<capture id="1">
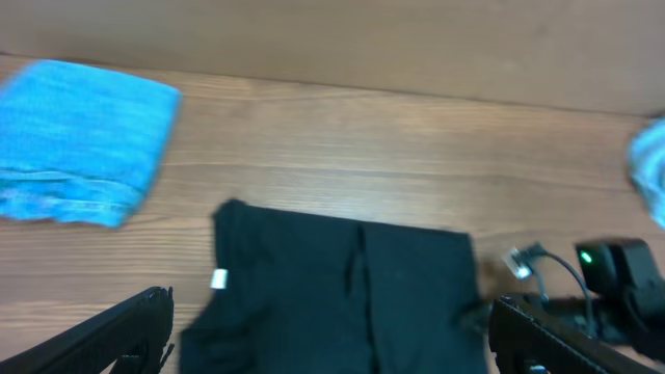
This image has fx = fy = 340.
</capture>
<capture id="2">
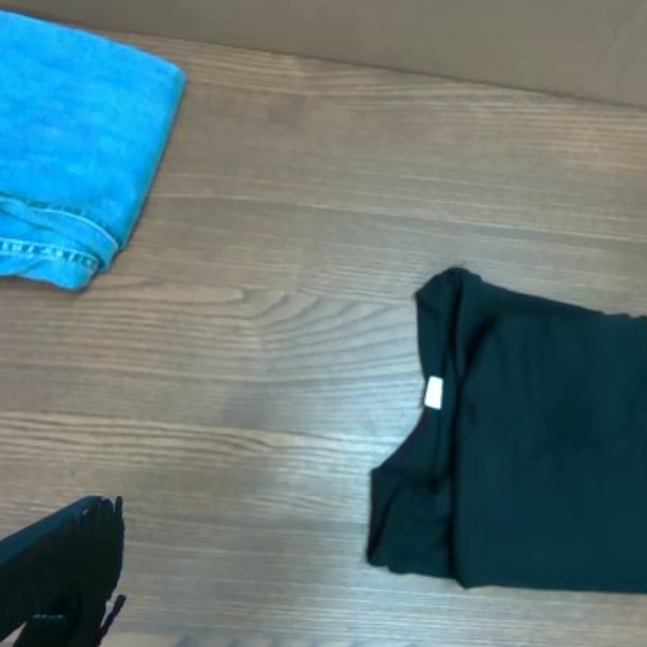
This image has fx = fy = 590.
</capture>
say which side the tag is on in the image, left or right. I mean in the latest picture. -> right
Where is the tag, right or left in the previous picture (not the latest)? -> left
